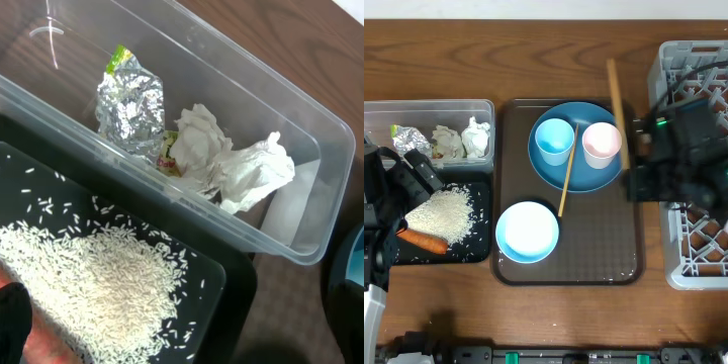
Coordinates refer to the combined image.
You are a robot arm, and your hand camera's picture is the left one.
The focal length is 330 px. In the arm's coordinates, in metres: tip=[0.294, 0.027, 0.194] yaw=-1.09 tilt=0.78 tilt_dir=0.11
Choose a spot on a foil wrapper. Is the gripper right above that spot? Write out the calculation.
Foil wrapper: at (129, 101)
Where the gripper would land: (95, 279)
Offset right in the picture ~ 0.014 m
Offset up in the picture ~ 0.150 m
Picture right, in the arm's axes = (cos(yaw), sin(yaw)) = (cos(-1.09), sin(-1.09)) = (0.462, -0.887)
Picture up, in the arm's axes = (-sin(yaw), cos(yaw)) = (0.887, 0.462)
Move = offset right * picture right + offset up * picture up = 0.014 * (0.462, -0.887) + 0.150 * (0.887, 0.462) = (0.140, 0.057) m
Target = tip + move = (0.294, 0.027) + (0.140, 0.057) = (0.434, 0.084) m
Distance to move = sqrt(0.140**2 + 0.057**2) = 0.151 m
Lined up (within 0.02 m)? 0.151 >= 0.02, so no
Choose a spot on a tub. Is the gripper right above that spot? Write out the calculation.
Tub: at (327, 182)
Where the gripper would land: (95, 279)
Offset right in the picture ~ 0.179 m
Offset up in the picture ~ 0.083 m
Picture right, in the arm's axes = (cos(yaw), sin(yaw)) = (cos(-1.09), sin(-1.09)) = (0.462, -0.887)
Picture up, in the arm's axes = (-sin(yaw), cos(yaw)) = (0.887, 0.462)
Move = offset right * picture right + offset up * picture up = 0.179 * (0.462, -0.887) + 0.083 * (0.887, 0.462) = (0.156, -0.120) m
Target = tip + move = (0.294, 0.027) + (0.156, -0.120) = (0.450, -0.093) m
Distance to move = sqrt(0.156**2 + (-0.120)**2) = 0.197 m
Lined up (within 0.02 m)? 0.197 >= 0.02, so no
